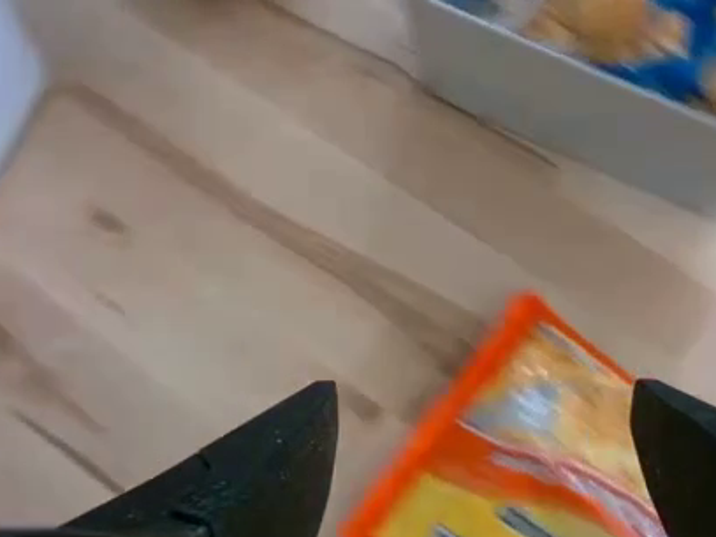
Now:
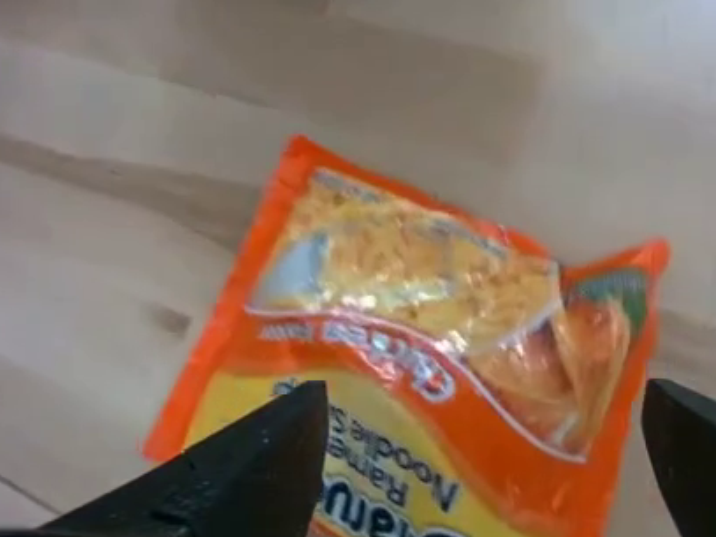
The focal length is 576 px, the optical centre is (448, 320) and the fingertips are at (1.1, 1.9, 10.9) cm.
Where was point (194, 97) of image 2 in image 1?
[420, 211]
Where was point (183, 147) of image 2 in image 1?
[403, 248]
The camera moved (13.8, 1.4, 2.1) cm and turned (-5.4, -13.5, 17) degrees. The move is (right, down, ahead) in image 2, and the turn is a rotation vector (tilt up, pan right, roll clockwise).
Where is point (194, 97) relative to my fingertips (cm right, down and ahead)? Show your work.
In image 1: (420, 211)
Lens distortion: small
Without the rotation = (420, 211) rotated by (5.4, 13.5, -17) degrees = (516, 146)
Disparity in x = 516 - 194 = 322 px
Pixels from centre = 516 - 448 = 68 px
Depth = (focal length * move right - pixels from centre * move ahead) / disparity = (576 * 13.8 - 68 * 2.1) / 322 = (7948.8 - 142.8) / 322 = 7806 / 322 = 24.2 cm
Right of the camera = (x - centre x) * depth / focal length = (194 - 448) * 24.2 / 576 = -10.7 cm
Down from the camera = (y - centre y) * depth / focal length = (97 - 320) * 24.2 / 576 = -9.4 cm
From the fingertips = (right, down, depth) - fingertips = (-10.7, -9.4, 24.2) - (1.1, 1.9, 10.9) = (-11.8, -11.3, 13.3) cm
If I closed now, would that point be between the fingertips? no
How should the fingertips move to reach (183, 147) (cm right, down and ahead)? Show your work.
In image 1: (403, 248)
Lens distortion: small
Without the rotation = (403, 248) rotated by (5.4, 13.5, -17) degrees = (510, 189)
Disparity in x = 510 - 183 = 327 px
Pixels from centre = 510 - 448 = 62 px
Depth = (focal length * move right - pixels from centre * move ahead) / disparity = (576 * 13.8 - 62 * 2.1) / 327 = (7948.8 - 130.2) / 327 = 7818.6 / 327 = 23.9 cm
Right of the camera ~ -11.1 cm
Down from the camera ~ -7.3 cm
From the fingertips = (right, down, depth) - fingertips = (-11.1, -7.3, 23.9) - (1.1, 1.9, 10.9) = (-12.2, -9.2, 13.0) cm
If I closed now, would that point be between the fingertips? no
